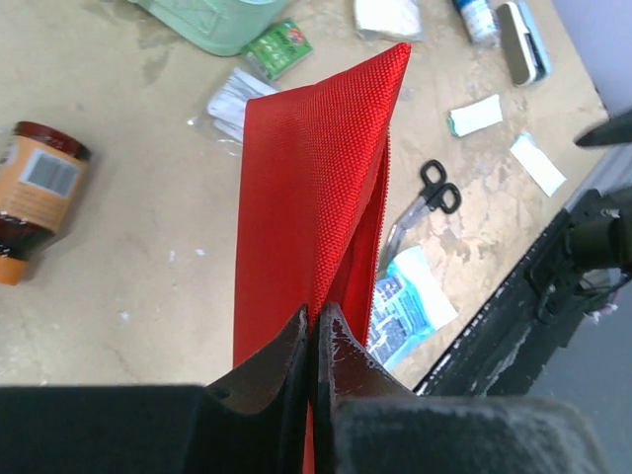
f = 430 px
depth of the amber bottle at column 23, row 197 Approximately 261 millimeters.
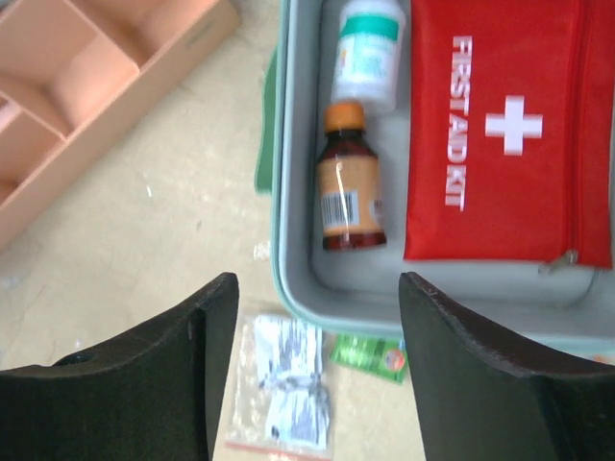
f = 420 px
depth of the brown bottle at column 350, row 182 Approximately 274 millimeters.
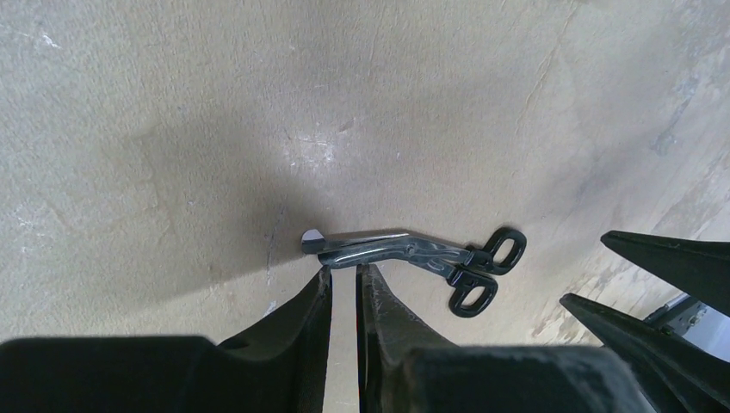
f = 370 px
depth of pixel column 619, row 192 Approximately 266 millimeters.
